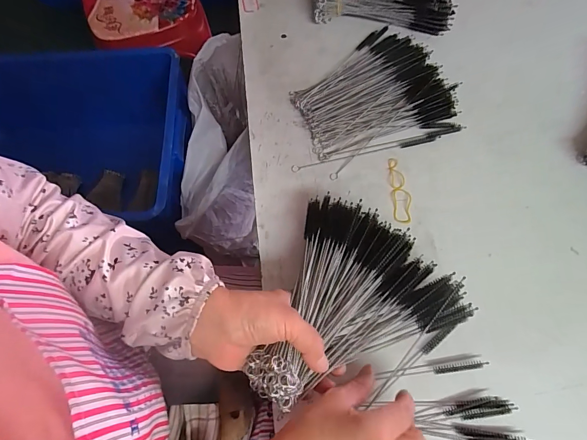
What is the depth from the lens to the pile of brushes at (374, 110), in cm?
48.0
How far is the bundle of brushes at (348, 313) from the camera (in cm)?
31.7
